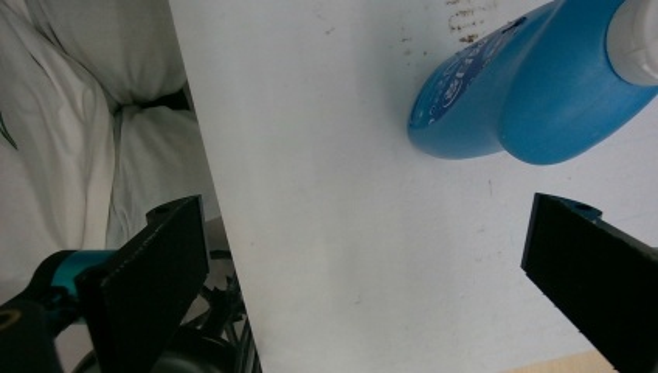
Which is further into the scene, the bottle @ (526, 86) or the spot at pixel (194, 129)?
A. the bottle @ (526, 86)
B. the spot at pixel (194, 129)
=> B. the spot at pixel (194, 129)
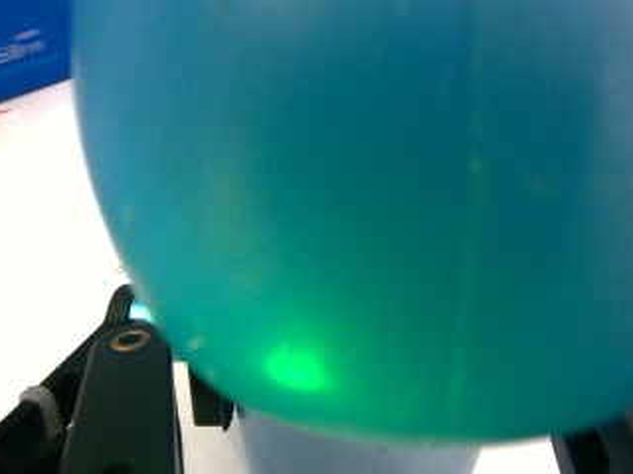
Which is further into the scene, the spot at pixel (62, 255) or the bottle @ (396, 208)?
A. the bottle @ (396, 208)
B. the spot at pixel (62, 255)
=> B. the spot at pixel (62, 255)
